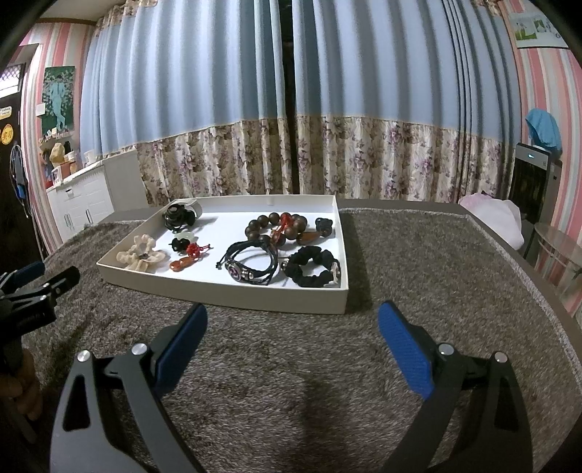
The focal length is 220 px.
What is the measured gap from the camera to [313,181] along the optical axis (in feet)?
4.855

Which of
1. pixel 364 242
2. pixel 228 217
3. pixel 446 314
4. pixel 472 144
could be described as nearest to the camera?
pixel 446 314

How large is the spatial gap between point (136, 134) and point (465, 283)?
1966 mm

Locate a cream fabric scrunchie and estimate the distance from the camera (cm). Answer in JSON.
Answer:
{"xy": [142, 255], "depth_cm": 26.8}

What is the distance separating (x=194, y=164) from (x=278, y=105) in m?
0.739

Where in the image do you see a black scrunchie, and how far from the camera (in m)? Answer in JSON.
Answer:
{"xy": [313, 267], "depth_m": 0.266}

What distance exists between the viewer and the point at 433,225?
1.141 ft

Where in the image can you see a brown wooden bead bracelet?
[276,226]

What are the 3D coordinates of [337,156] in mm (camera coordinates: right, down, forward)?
(297, -549, 1396)

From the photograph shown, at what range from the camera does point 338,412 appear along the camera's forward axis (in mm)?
120

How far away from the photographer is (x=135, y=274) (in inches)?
8.43

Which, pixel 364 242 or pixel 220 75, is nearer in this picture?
pixel 364 242

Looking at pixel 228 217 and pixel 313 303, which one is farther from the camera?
pixel 228 217

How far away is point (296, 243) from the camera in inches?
12.56

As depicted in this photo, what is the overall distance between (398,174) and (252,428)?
1.626 meters

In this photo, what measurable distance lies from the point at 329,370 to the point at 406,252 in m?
0.205

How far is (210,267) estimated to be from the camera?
0.276 metres

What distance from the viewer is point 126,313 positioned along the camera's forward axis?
19.9cm

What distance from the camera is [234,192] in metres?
1.581

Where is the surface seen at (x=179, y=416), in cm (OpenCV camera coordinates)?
(-8.3, 13.0, 11.1)
